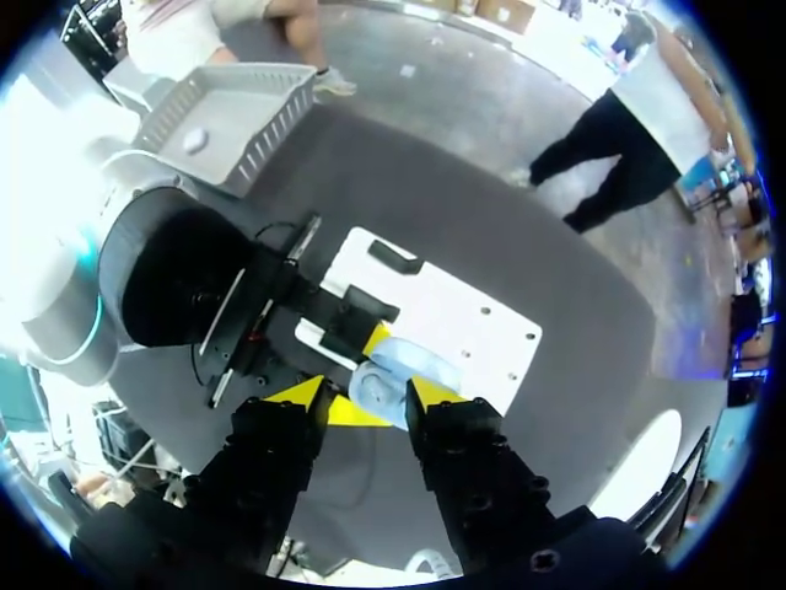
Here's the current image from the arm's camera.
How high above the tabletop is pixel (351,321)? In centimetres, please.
17.9 cm
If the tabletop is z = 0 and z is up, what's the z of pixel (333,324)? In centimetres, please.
17.8 cm
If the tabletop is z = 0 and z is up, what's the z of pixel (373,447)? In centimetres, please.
0.0 cm
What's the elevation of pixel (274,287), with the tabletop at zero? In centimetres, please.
18.9 cm
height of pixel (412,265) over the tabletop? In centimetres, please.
2.4 cm
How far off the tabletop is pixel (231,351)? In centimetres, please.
19.3 cm
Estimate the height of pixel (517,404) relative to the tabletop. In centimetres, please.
0.0 cm
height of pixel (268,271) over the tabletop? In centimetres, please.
19.1 cm
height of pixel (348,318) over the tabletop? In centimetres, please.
17.9 cm
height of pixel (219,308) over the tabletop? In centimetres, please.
19.6 cm
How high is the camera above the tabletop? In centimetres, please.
31.4 cm
